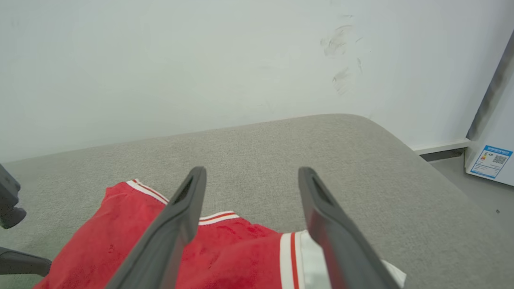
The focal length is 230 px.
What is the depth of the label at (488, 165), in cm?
73.9
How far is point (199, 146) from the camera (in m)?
0.424
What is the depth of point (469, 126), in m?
0.805
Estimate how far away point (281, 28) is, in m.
0.554
